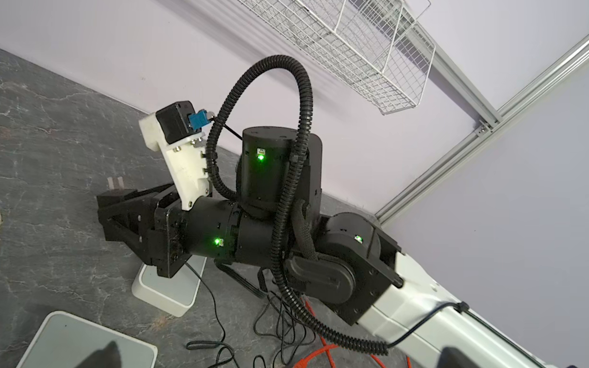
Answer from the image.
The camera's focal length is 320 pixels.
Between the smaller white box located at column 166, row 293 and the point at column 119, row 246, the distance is 3.3 inches.
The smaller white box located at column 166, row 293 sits 13.9 inches from the camera.
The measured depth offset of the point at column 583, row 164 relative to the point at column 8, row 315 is 19.7 inches.
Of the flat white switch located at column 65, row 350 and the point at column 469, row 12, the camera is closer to the flat white switch located at column 65, row 350.
